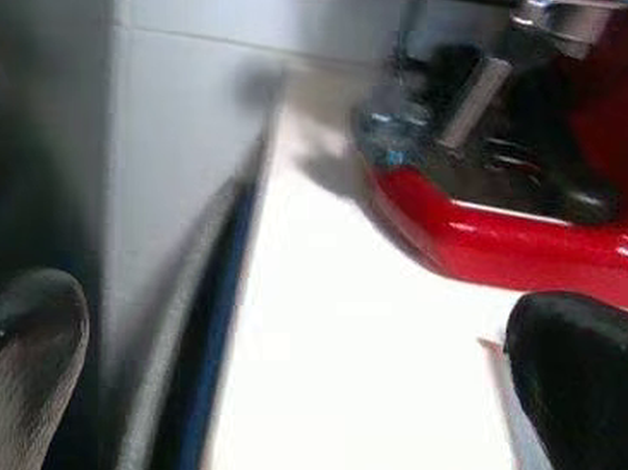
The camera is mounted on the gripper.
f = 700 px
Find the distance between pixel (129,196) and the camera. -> 64.4 centimeters
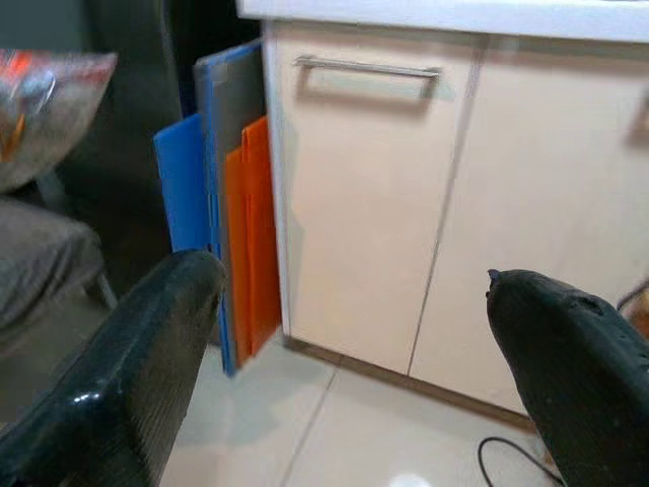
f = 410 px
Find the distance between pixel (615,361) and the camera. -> 6.2 centimeters
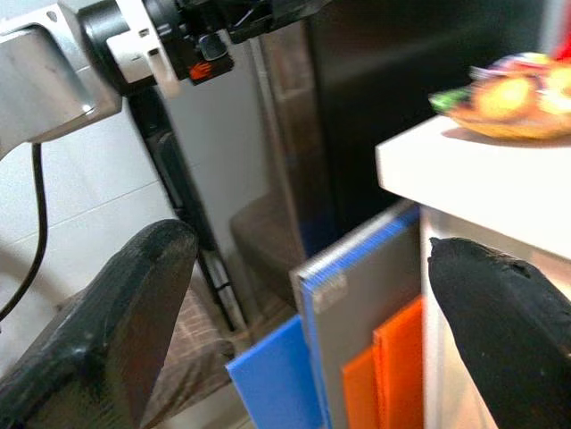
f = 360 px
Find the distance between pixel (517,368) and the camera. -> 6.8 centimeters
